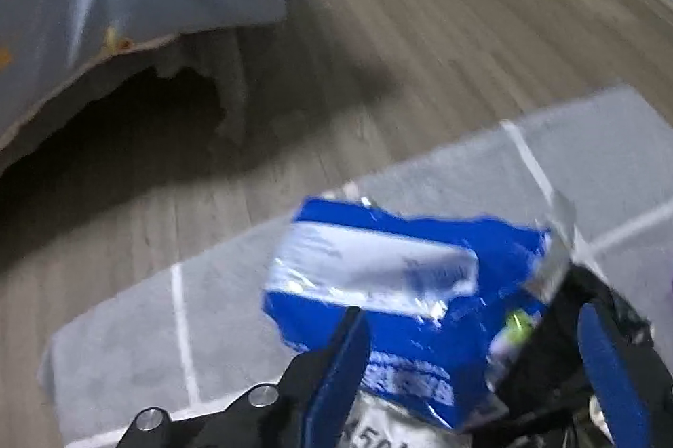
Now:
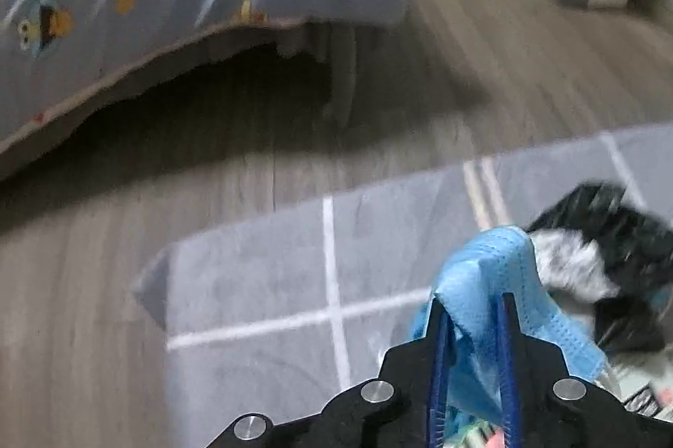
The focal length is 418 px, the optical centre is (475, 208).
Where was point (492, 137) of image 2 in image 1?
[401, 127]
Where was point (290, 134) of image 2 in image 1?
[189, 161]
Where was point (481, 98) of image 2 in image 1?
[387, 85]
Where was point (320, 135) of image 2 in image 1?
[218, 156]
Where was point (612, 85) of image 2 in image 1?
[536, 48]
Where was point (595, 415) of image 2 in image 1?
on the gripper
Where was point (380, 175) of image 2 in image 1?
[281, 193]
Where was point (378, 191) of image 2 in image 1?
[227, 250]
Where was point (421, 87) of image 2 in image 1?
[321, 83]
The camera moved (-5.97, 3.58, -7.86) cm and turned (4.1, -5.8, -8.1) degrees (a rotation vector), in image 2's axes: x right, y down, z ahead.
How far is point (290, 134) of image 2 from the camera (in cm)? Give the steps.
Match in image 1: (189, 161)
Lens distortion: too large to triangulate
Depth ≈ 67.2 cm
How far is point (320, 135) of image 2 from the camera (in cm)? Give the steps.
Match in image 1: (218, 156)
Lens distortion: too large to triangulate
Depth ≈ 67.2 cm
